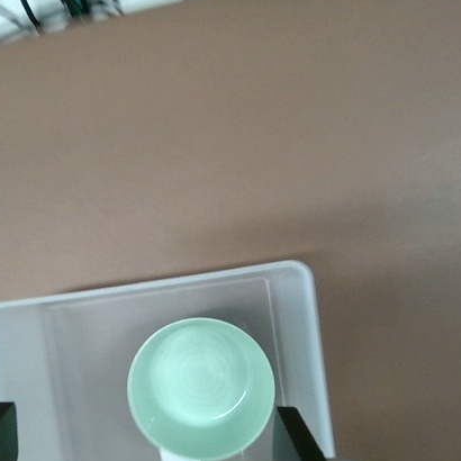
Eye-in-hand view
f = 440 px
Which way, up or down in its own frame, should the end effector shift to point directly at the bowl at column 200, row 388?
down
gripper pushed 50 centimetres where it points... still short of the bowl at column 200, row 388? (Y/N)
N
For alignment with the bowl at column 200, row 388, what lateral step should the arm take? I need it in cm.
3.4 centimetres right
